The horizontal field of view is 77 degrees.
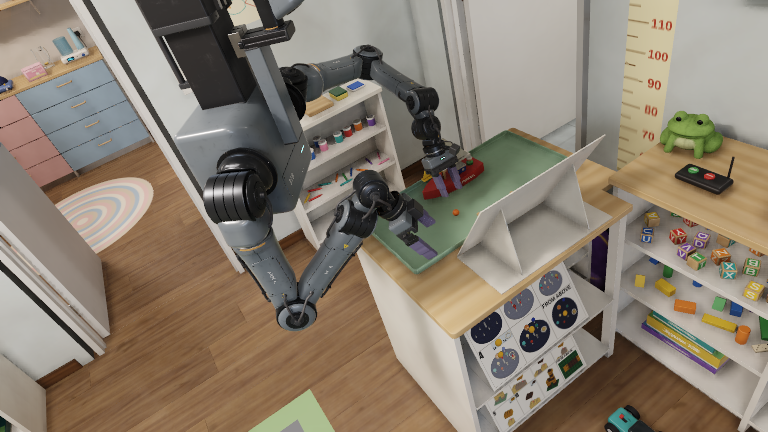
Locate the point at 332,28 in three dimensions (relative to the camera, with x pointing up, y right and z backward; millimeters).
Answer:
(936, -257, -2435)

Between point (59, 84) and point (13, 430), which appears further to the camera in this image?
point (59, 84)

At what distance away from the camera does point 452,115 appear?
2818mm

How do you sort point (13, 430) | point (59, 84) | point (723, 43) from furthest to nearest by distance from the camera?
1. point (59, 84)
2. point (13, 430)
3. point (723, 43)

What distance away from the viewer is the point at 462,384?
141.2 cm

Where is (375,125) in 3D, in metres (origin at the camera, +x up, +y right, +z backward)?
(0.490, -0.046, -2.641)

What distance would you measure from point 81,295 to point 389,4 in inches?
87.40

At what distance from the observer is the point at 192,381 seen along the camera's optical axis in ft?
7.497

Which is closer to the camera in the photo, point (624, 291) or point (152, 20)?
point (152, 20)

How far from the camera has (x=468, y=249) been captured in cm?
143.6

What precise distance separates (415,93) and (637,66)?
82.2cm

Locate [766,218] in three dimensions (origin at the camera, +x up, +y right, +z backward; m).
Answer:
(-0.006, 0.962, -1.226)

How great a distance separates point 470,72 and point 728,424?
1907mm

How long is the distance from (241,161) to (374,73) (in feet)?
2.230

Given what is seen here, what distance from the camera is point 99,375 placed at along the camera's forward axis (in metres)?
2.453

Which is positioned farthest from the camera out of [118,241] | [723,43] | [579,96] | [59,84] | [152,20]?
[59,84]

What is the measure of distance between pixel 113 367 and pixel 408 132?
2053mm

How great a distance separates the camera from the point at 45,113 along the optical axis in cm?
395.9

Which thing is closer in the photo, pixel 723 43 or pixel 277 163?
pixel 277 163

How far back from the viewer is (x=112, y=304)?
2.857 metres

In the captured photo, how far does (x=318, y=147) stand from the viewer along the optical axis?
8.526 ft

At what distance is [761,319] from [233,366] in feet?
6.800

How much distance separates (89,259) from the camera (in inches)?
118.25
